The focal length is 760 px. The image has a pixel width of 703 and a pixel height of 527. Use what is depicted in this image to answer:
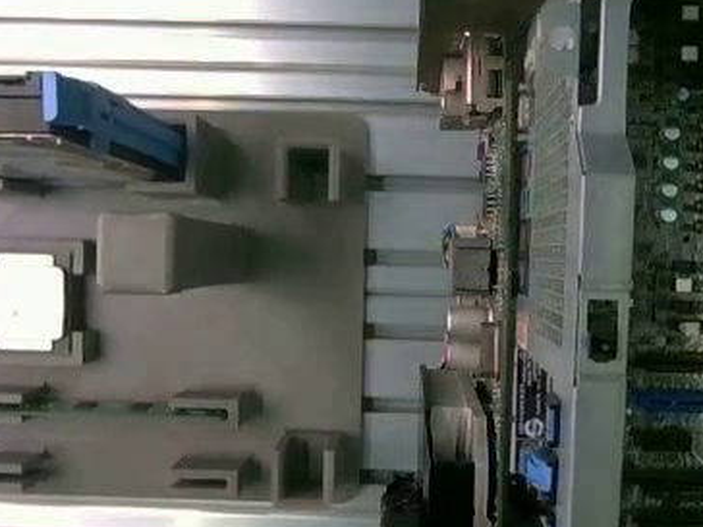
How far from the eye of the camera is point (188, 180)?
374mm

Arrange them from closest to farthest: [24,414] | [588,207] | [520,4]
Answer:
[520,4] < [588,207] < [24,414]

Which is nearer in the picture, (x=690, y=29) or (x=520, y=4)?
(x=520, y=4)

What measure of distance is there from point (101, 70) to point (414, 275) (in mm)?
202

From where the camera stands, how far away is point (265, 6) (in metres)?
0.416

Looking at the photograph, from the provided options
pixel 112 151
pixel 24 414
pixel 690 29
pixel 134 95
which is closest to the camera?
pixel 112 151

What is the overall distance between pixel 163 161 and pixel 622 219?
0.704ft

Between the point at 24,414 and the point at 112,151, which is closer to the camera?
the point at 112,151

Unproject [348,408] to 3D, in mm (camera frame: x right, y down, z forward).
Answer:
(-1, 78, 408)

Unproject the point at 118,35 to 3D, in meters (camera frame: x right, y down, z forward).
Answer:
(-0.125, -0.123, 0.424)

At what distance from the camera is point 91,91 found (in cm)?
26.9

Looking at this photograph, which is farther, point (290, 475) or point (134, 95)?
point (134, 95)

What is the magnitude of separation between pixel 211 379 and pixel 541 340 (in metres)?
0.189

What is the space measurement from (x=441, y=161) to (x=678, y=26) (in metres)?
0.138

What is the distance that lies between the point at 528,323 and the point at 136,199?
0.707 ft

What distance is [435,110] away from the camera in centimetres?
40.6

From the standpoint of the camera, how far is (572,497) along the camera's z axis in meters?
0.235

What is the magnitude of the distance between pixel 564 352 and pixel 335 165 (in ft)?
0.525

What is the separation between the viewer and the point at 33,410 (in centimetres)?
39.9

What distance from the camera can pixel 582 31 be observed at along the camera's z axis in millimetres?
249

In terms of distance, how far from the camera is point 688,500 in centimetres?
37.6

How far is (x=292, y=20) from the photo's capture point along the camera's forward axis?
0.415 meters

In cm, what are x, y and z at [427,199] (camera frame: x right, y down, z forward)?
(4.1, -3.4, 40.7)
